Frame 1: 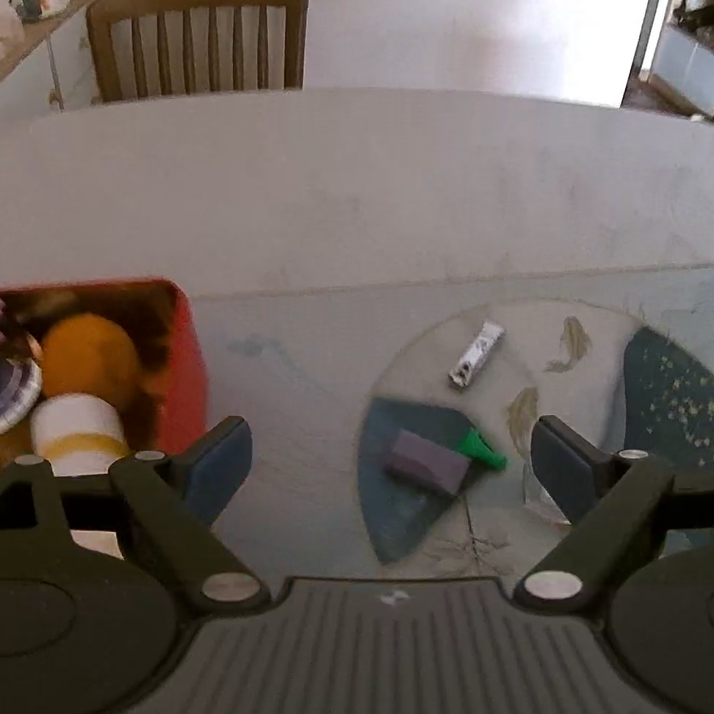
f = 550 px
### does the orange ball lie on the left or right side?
left

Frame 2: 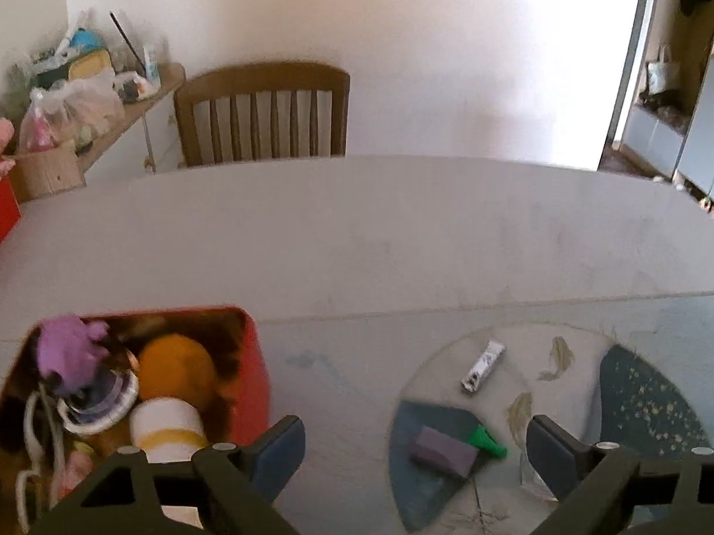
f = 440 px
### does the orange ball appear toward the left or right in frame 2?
left

